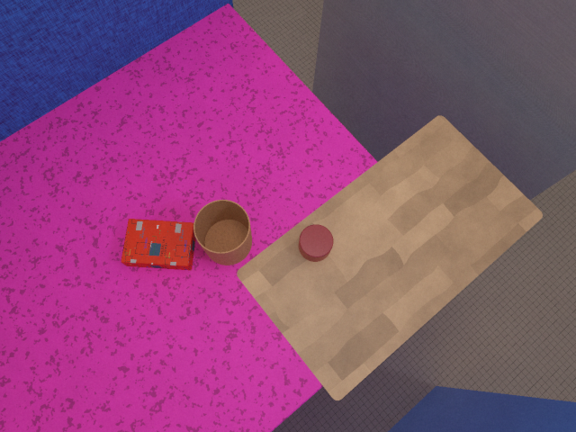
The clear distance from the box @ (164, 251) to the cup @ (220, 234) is 1.4 cm.
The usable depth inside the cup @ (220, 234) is 9.2 cm.
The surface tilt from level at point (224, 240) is 0 deg.
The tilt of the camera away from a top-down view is 18 deg.
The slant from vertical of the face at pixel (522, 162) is 0 deg.
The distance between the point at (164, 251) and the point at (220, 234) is 10.1 cm.
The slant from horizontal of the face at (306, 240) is 0 deg.
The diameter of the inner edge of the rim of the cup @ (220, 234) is 8.5 cm.
